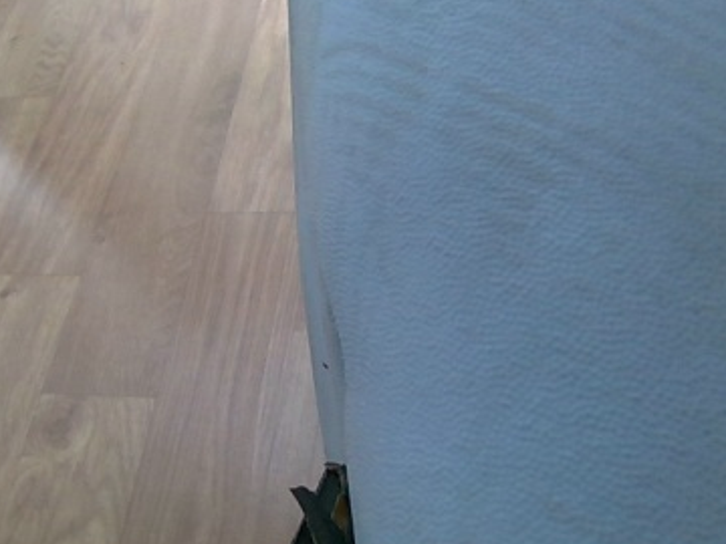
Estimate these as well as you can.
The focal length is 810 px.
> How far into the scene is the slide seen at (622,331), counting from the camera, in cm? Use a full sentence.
In this image, the depth of the slide seen at (622,331) is roughly 6.7 centimeters.
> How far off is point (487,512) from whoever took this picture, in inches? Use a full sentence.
The camera sees point (487,512) at a depth of 2.6 inches.
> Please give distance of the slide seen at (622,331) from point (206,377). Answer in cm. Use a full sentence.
Point (206,377) lies at a distance from the slide seen at (622,331) of about 62.0 centimeters.
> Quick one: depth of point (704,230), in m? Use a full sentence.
Along the camera's viewing axis, point (704,230) is 0.069 meters out.
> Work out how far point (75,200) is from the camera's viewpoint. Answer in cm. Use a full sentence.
Point (75,200) sits 81.1 centimeters from the camera.
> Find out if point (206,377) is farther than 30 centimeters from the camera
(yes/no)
Yes.
